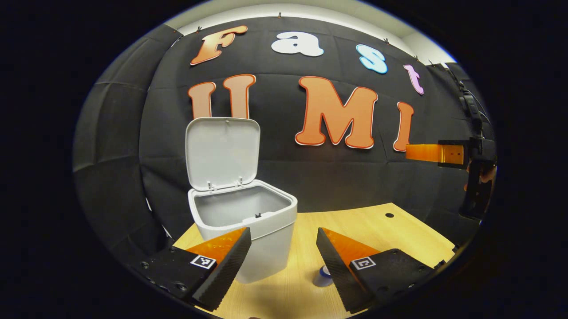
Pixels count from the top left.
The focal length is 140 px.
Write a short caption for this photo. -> A gripper reaches over a tabletop in front of a black backdrop decorated with colourful letters.
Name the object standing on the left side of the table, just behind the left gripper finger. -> A white trash bin
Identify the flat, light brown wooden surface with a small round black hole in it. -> A table
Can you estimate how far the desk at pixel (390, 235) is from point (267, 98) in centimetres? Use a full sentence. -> The straight-line distance between point (267, 98) and the desk at pixel (390, 235) is 86.8 cm.
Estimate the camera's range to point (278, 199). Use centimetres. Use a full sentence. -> Judging by eye, point (278, 199) is 36.2 cm from the camera.
